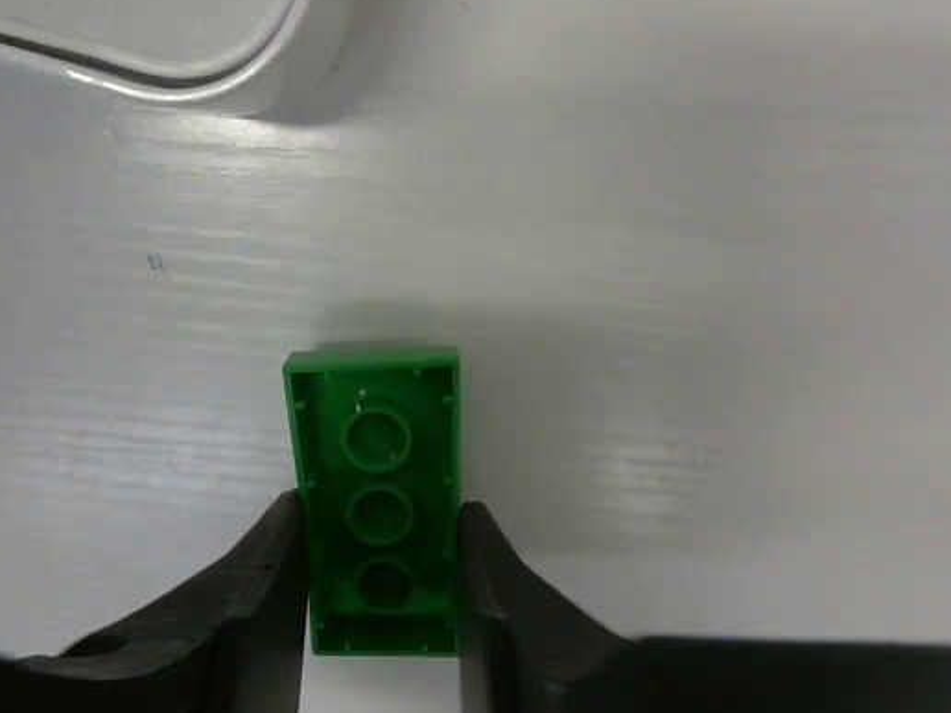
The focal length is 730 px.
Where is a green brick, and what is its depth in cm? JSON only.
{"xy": [371, 411], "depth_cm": 12.9}
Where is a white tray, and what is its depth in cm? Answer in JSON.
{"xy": [233, 50], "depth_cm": 9.0}
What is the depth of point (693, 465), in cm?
15.1
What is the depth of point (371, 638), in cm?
14.5
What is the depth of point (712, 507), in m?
0.155
